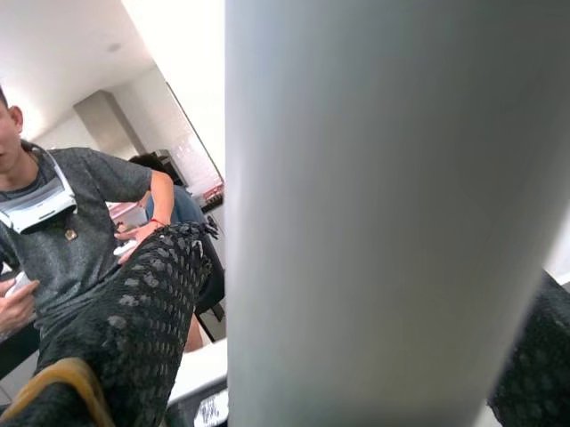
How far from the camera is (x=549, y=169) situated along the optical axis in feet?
0.152

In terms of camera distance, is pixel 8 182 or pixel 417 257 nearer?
pixel 417 257

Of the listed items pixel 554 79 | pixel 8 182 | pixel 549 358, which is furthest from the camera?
pixel 8 182

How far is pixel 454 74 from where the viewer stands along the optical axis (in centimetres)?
3.9

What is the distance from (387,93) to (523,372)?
57 millimetres

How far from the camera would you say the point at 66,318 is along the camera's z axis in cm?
98.7

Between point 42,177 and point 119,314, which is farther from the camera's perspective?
point 42,177

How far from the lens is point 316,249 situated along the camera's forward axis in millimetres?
72

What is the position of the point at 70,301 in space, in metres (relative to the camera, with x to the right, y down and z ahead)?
(-0.595, 0.251, 0.989)

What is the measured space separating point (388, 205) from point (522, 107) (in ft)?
0.062

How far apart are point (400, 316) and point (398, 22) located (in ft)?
0.127

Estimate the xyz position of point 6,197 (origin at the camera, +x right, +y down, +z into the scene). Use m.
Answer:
(-0.740, -0.037, 0.947)

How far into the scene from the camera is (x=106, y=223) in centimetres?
108.4

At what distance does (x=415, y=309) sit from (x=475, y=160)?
23 mm

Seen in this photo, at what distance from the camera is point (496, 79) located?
4.0 centimetres

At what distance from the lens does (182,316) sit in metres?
0.072

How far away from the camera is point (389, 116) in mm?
42

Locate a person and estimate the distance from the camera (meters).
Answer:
(71,241), 1.011 meters
